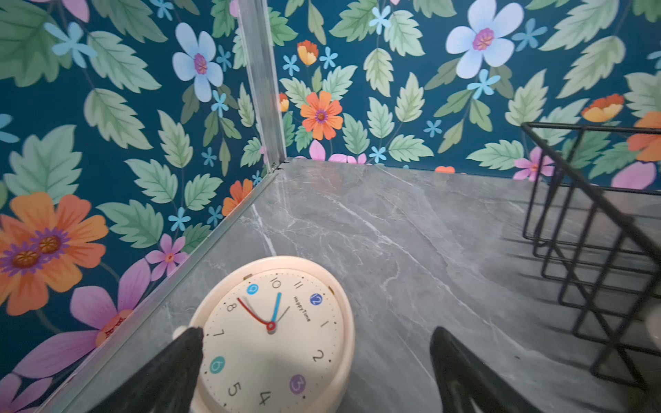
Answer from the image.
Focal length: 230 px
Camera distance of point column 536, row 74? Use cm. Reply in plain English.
The z-distance from the camera to point column 536, row 74 is 32.8 cm.
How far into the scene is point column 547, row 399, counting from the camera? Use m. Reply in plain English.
The distance between the lens and point column 547, row 399 is 0.156 m.
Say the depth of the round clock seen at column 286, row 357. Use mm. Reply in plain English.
The distance from the camera to the round clock seen at column 286, row 357 is 160 mm.
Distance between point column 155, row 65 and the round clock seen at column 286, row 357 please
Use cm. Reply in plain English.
Between point column 155, row 65 and the round clock seen at column 286, row 357, the distance is 33.1 cm.
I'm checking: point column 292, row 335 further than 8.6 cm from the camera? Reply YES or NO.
YES
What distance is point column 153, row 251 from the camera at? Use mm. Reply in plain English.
Point column 153, row 251 has a depth from the camera of 302 mm.
